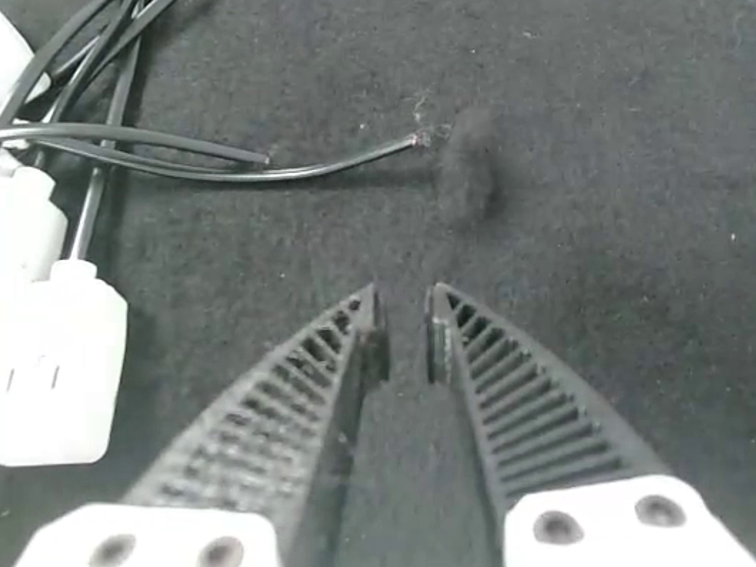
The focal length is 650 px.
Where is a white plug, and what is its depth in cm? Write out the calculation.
Position in the image: (62, 324)
Endpoints: (60, 262), (60, 463)
Span in the image = 463 - 262 = 201 px
True span ≈ 5.8 cm
Depth = focal length × true span / span in the image = 650 × 5.8 / 201 = 18.8 cm
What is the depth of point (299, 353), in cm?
11.1
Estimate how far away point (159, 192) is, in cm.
21.5
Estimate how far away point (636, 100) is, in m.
0.216
